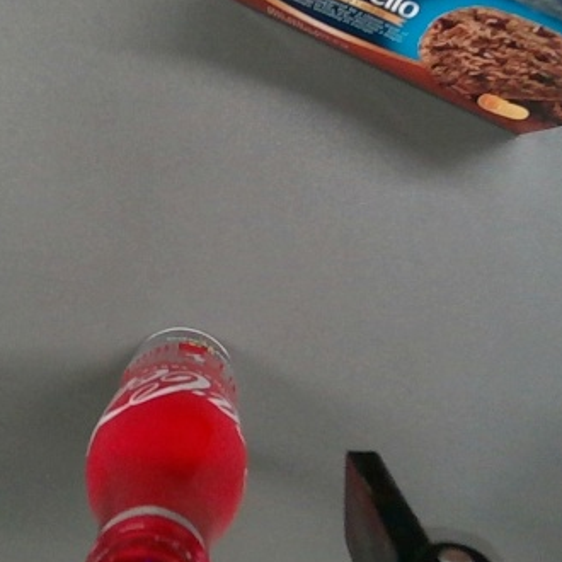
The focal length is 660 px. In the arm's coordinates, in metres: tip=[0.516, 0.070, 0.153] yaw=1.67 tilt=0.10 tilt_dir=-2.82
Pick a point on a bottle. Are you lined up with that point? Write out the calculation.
Bottle: pixel (166, 464)
Spot straight below the gripper: (162, 397)
Error right in the image ≈ 0.003 m
Error up in the image ≈ -0.013 m
Image right, in the arm's axes = (cos(yaw), sin(yaw)) = (cos(1.67), sin(1.67)) = (-0.099, 0.995)
Image up, in the arm's axes = (-sin(yaw), cos(yaw)) = (-0.995, -0.099)
Move = error right × image right + error up × image up = 0.003 × (-0.099, 0.995) + (-0.013) × (-0.995, -0.099) = (0.013, 0.004) m
Target = tip + move = (0.516, 0.070) + (0.013, 0.004) = (0.529, 0.074) m
Distance to move = √(0.013² + 0.004²) = 0.014 m
Lined up (within 0.02 m)? 0.014 < 0.02, so yes
